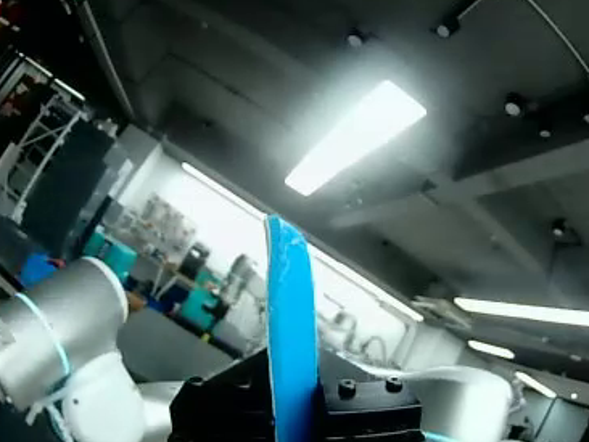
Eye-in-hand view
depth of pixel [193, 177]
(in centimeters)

503.1 centimeters

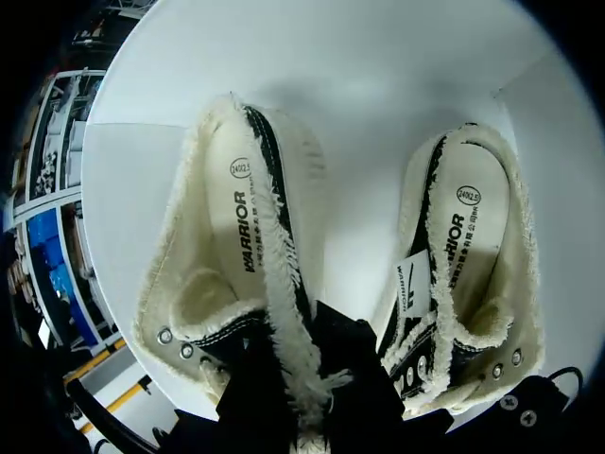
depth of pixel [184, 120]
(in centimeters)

12.6 centimeters

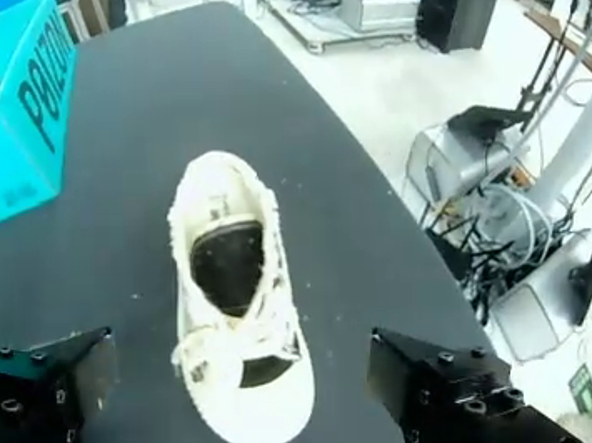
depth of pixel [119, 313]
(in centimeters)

29.3 centimeters

